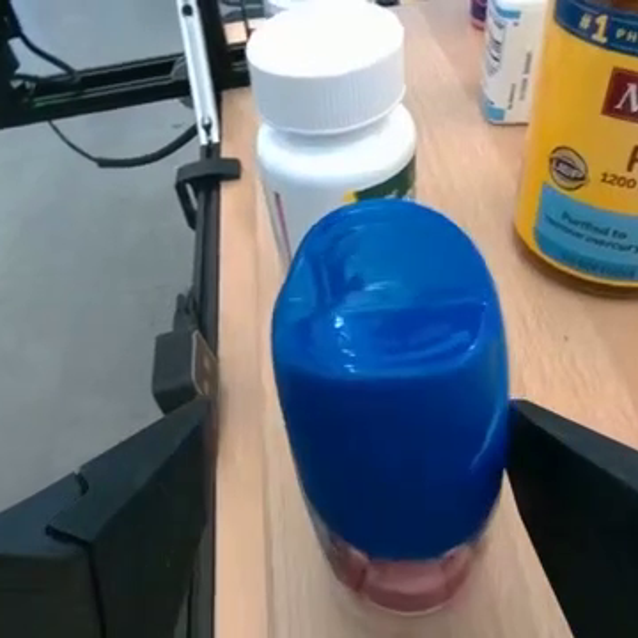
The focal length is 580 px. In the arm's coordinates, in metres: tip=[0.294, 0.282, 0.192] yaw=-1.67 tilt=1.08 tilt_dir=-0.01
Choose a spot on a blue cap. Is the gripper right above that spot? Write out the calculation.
Blue cap: pixel (389, 325)
Spot straight below the gripper: (367, 420)
Error right in the image ≈ 0.005 m
Error up in the image ≈ -0.003 m
Image right, in the arm's axes = (cos(yaw), sin(yaw)) = (cos(-1.67), sin(-1.67)) = (-0.099, -0.995)
Image up, in the arm's axes = (-sin(yaw), cos(yaw)) = (0.995, -0.099)
Move = error right · image right + error up · image up = 0.005 · (-0.099, -0.995) + (-0.003) · (0.995, -0.099) = (-0.003, -0.005) m
Goal = tip + move = (0.294, 0.282) + (-0.003, -0.005) = (0.291, 0.277) m
Distance to move = √((-0.003)² + (-0.005)²) = 0.006 m
Lined up (within 0.02 m)? 0.006 < 0.02, so yes
